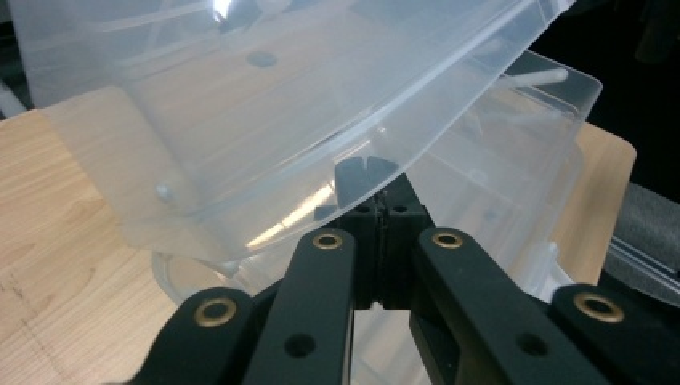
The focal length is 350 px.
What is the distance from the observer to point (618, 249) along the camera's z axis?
1191 millimetres

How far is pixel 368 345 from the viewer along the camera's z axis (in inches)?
10.87

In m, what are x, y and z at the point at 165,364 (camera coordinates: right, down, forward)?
(-0.025, 0.024, 0.049)

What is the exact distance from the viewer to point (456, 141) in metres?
0.451

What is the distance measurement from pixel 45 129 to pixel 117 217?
0.169 metres

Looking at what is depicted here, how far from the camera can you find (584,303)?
0.060 m

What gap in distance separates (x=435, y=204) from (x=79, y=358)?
338 millimetres

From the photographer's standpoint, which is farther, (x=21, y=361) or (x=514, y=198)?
(x=514, y=198)

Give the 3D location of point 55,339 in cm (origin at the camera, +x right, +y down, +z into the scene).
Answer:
(-21.1, 10.8, 25.5)

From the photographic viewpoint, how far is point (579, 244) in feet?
1.207

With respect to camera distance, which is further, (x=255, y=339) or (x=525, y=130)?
(x=525, y=130)

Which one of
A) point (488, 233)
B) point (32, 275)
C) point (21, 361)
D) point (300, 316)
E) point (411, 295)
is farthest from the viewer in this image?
point (488, 233)

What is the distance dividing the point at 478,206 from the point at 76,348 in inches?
15.17

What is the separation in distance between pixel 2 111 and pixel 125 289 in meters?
1.455

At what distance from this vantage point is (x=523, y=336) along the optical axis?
0.052m

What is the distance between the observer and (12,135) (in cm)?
37.6

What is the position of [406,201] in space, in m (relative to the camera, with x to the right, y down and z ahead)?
(0.018, 0.002, 0.093)

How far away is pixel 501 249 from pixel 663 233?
135.7 centimetres

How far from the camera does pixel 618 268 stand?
3.771 ft

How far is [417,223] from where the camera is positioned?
8.7 centimetres

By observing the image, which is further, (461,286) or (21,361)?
(21,361)

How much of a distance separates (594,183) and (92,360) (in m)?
0.548

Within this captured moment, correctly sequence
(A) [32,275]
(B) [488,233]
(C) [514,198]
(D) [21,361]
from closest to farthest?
(D) [21,361]
(A) [32,275]
(B) [488,233]
(C) [514,198]
